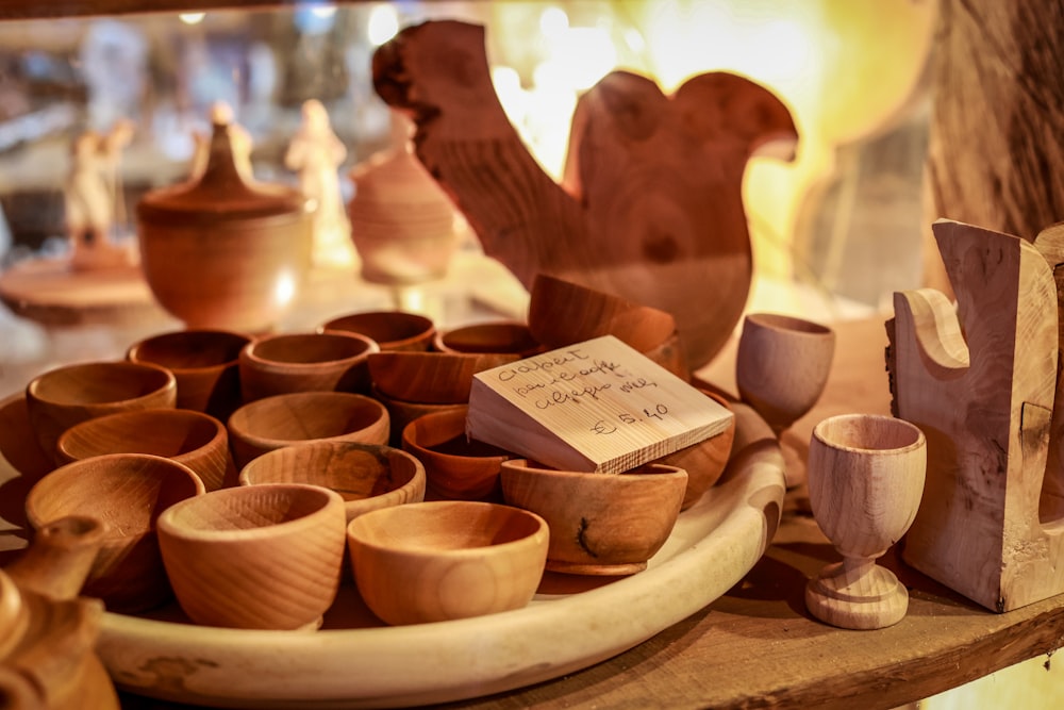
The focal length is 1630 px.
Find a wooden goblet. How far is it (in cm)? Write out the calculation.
Position in the image: (863, 514)
Opposite edges: (854, 627), (871, 414)
Span in pixels = sqrt((871 - 854)**2 + (627 - 414)**2) = 214 px
True span ~ 9.1 cm
Distance from the camera = focal length * true span / span in pixels = 1630 * 9.1 / 214 = 69.3 cm
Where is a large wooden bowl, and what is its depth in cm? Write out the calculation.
Position in the image: (447, 560)
Opposite edges: (351, 564), (545, 554)
Span in pixels = sqrt((545 - 351)**2 + (564 - 554)**2) = 194 px
True span ~ 7.7 cm
Distance from the camera = focal length * true span / span in pixels = 1630 * 7.7 / 194 = 64.7 cm
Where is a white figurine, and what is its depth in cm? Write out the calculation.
Position in the image: (322, 184)
Opposite edges: (308, 101), (337, 265)
Span in pixels = sqrt((337 - 308)**2 + (265 - 101)**2) = 167 px
True span ~ 13.5 cm
Distance from the camera = focal length * true span / span in pixels = 1630 * 13.5 / 167 = 131.8 cm
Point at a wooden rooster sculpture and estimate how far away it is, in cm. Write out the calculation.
Position in the image: (612, 177)
Opposite edges: (376, 81), (749, 241)
Span in pixels = sqrt((749 - 376)**2 + (241 - 81)**2) = 406 px
True span ~ 22.6 cm
Distance from the camera = focal length * true span / span in pixels = 1630 * 22.6 / 406 = 90.7 cm
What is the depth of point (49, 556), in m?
0.601
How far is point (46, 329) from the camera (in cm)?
120.9
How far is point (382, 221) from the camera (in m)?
1.099
